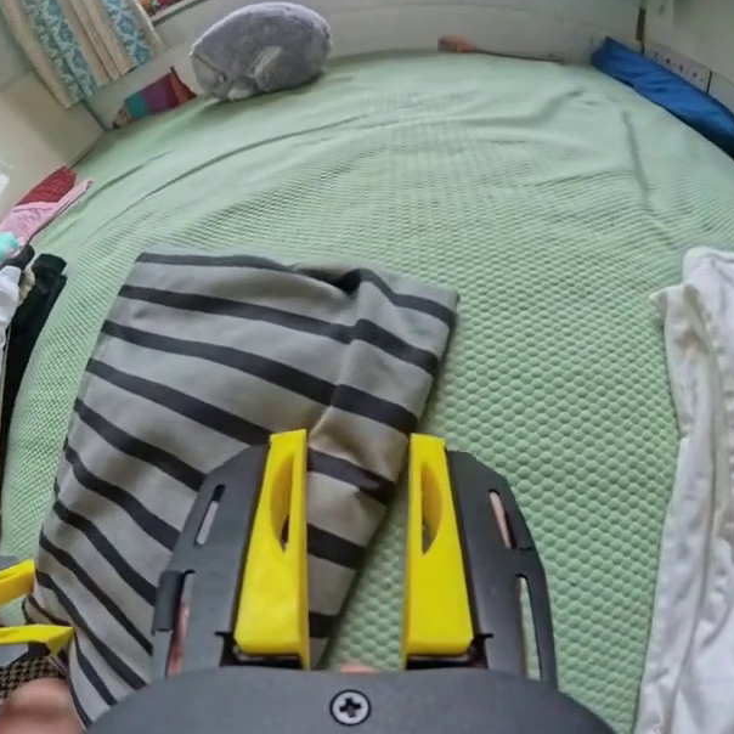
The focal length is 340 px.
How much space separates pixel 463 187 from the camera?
301 millimetres

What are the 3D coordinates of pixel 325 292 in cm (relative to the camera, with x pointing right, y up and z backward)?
(-2.6, 4.7, -21.0)

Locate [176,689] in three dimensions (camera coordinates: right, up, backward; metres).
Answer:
(-0.032, -0.050, -0.033)

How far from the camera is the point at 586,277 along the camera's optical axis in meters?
0.215

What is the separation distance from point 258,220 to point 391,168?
151 mm

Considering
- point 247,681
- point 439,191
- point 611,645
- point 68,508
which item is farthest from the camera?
point 439,191

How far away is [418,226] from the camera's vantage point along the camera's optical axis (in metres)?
0.274

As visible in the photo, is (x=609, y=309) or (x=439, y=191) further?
(x=439, y=191)

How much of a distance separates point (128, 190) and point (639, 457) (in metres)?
0.844

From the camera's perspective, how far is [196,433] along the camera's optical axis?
0.557ft

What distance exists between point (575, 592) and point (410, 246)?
0.252 m

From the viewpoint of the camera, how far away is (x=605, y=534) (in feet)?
0.433

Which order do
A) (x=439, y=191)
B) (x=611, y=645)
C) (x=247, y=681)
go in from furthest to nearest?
(x=439, y=191) → (x=611, y=645) → (x=247, y=681)

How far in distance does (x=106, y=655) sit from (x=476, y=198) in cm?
45.1

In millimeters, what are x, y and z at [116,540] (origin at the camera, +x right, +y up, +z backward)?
(-155, -95, -152)

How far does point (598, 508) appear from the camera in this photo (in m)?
0.139

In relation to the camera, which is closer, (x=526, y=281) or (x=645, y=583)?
(x=645, y=583)

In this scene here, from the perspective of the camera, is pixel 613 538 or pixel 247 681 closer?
pixel 247 681

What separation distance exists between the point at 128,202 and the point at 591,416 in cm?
71.8

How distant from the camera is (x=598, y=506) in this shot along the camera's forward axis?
0.139 meters

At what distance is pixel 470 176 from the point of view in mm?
312

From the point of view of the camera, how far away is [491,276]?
0.227m

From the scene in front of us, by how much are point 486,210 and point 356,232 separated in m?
0.111
